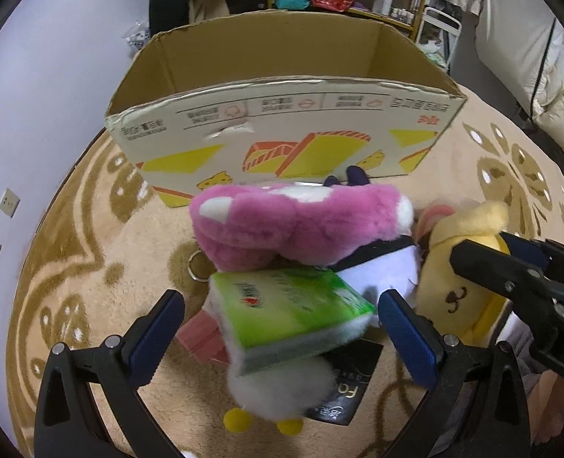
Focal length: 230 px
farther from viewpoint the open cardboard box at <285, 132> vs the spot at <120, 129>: The open cardboard box at <285, 132>
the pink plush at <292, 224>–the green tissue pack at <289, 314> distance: 3.9 centimeters
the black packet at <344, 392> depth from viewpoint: 11.5 centimeters
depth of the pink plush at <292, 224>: 10.3 centimeters
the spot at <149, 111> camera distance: 9.0 centimeters
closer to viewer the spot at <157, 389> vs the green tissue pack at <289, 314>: The green tissue pack at <289, 314>
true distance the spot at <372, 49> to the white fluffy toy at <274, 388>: 32.1 centimeters
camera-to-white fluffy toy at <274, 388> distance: 9.1 centimeters
